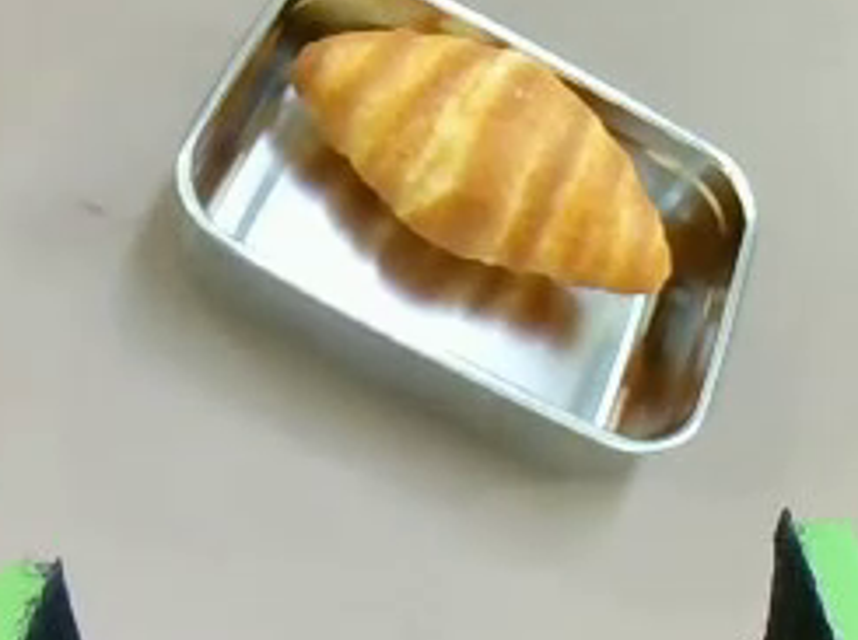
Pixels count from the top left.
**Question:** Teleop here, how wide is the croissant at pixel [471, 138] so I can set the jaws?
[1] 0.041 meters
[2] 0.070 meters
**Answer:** 2

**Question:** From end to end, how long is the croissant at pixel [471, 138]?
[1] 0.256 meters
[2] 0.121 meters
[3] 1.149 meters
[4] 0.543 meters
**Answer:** 2

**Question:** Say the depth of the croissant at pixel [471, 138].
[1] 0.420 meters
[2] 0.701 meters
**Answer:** 1

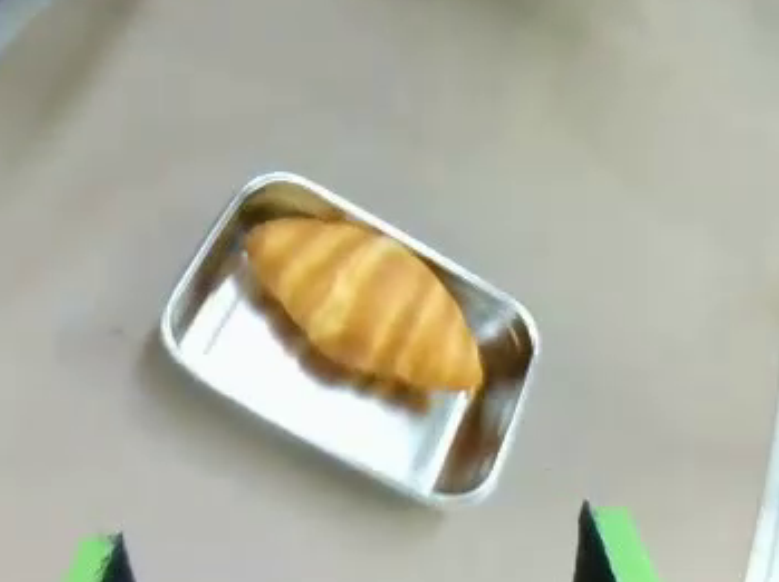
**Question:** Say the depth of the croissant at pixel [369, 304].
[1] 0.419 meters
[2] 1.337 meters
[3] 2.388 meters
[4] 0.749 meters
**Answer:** 1

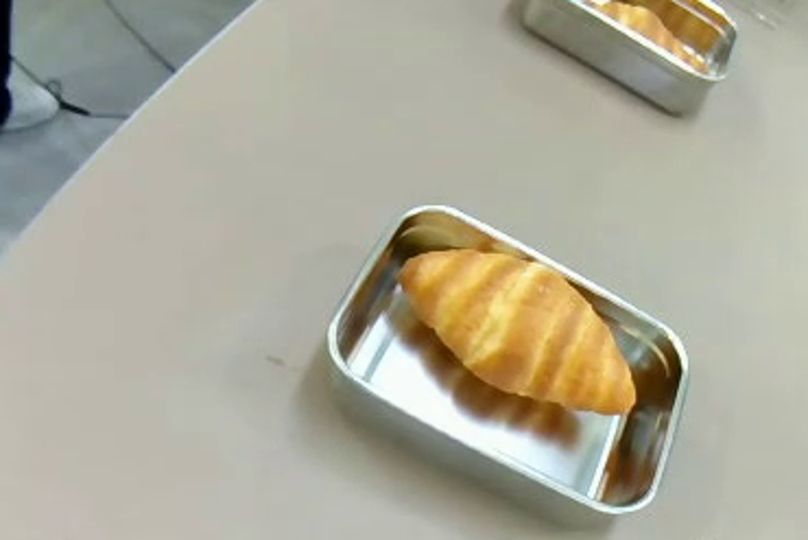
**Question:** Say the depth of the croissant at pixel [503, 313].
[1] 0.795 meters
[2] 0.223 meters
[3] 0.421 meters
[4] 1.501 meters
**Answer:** 3

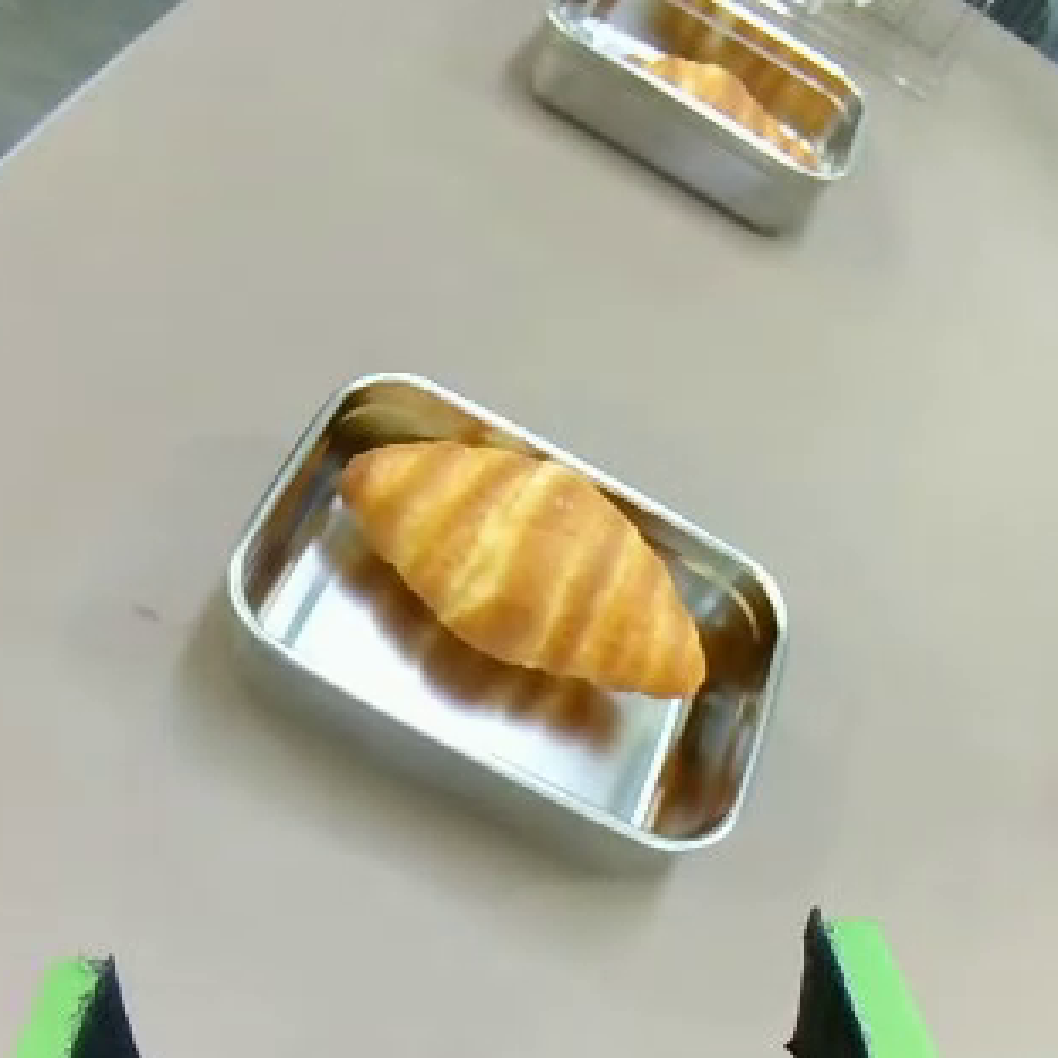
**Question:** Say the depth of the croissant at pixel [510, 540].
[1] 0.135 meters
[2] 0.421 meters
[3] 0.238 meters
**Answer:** 2

